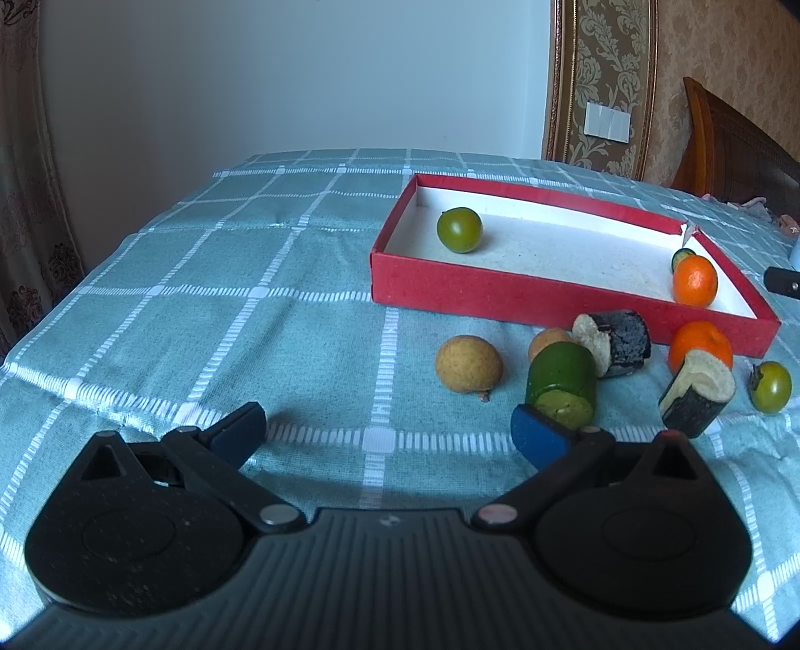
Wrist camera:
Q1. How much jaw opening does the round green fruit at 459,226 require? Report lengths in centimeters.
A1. approx. 3.4 centimeters

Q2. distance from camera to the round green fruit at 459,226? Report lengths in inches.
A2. approx. 10.3 inches

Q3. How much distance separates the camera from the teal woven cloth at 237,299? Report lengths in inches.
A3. approx. 9.1 inches

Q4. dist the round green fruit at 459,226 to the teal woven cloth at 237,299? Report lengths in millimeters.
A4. approx. 163 millimeters

